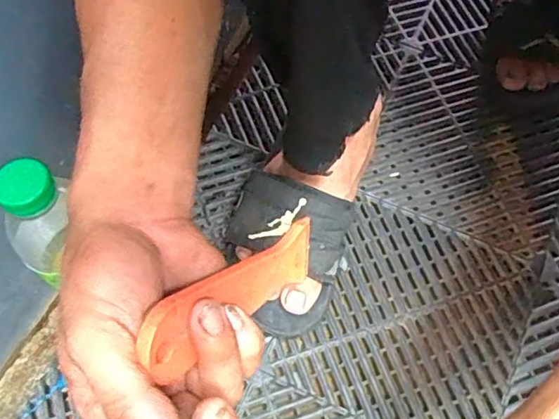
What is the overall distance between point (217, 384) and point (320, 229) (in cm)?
25.2

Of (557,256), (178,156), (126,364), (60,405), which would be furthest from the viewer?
(557,256)

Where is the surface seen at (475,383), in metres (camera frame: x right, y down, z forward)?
(0.168, 0.149, 0.480)

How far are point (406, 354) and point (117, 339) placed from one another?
0.330 metres

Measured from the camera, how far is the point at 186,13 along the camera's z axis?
0.988ft

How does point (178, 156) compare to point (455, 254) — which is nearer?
point (178, 156)

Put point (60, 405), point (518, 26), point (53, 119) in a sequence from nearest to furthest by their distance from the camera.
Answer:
1. point (53, 119)
2. point (60, 405)
3. point (518, 26)

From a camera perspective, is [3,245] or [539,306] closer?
[3,245]

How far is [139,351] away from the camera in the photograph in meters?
0.227

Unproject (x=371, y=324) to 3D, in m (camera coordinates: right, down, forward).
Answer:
(0.083, 0.103, 0.504)

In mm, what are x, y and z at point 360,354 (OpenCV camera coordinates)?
(71, 127, 492)

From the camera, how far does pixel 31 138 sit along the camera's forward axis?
1.317ft

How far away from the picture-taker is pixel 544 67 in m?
0.593

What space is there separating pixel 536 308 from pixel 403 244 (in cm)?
13.1

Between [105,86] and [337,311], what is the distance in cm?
30.6

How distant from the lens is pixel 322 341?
19.49 inches

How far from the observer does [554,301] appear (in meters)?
0.509

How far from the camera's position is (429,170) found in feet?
1.885

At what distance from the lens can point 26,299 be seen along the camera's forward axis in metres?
0.485

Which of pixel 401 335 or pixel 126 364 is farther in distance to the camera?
pixel 401 335

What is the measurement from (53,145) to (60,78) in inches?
2.11

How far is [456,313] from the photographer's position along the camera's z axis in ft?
1.666

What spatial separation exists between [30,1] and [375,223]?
0.349 metres
